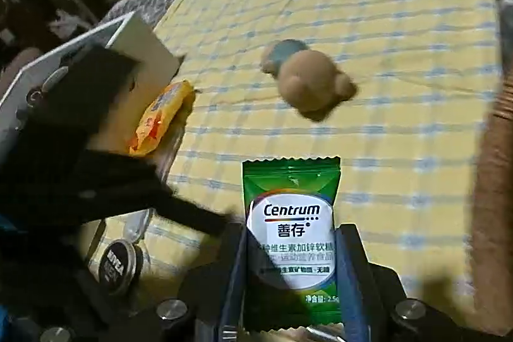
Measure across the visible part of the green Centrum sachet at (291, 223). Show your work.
Actual size ≈ 5.3 cm
Edge pixels: (291, 158), (291, 327)
Size in the image = 327 - 158 = 169 px
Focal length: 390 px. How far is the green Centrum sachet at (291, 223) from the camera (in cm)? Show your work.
Depth = focal length × actual size / size in the image = 390 × 5.3 / 169 = 12.2 cm
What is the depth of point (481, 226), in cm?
15.7
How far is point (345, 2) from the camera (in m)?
0.410
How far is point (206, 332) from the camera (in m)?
0.070
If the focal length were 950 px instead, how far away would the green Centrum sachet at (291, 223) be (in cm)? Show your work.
Depth = focal length × actual size / size in the image = 950 × 5.3 / 169 = 29.8 cm
